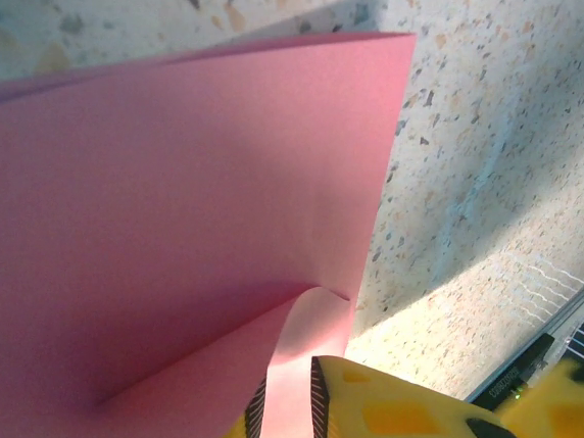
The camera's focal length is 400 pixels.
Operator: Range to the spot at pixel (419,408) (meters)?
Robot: It's roughly 0.065 m from the lens.
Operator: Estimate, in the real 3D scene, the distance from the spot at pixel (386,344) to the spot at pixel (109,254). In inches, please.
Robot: Looks like 4.3 in.
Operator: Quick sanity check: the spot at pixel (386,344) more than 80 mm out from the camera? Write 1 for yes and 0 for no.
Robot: 1
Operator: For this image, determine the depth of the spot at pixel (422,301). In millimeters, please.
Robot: It's about 140 mm away.
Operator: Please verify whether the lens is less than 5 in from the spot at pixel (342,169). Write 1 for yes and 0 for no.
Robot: 1
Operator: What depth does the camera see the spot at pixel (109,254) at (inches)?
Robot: 2.1 in, roughly.
